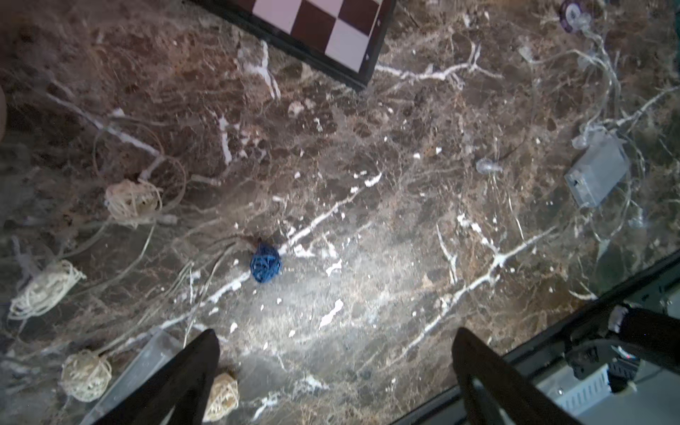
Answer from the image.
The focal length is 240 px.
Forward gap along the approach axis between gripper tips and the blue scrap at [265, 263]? about 3.7 inches
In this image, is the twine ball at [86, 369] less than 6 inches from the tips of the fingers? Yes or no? no
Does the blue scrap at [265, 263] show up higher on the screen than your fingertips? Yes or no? yes
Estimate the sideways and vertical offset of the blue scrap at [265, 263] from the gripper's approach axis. left 2.2 inches, down 1.6 inches
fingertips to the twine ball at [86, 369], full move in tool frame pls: left 7.5 inches, down 3.9 inches, forward 1.9 inches
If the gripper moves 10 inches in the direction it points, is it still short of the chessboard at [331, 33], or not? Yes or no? no
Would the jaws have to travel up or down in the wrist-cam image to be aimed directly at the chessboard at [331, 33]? up
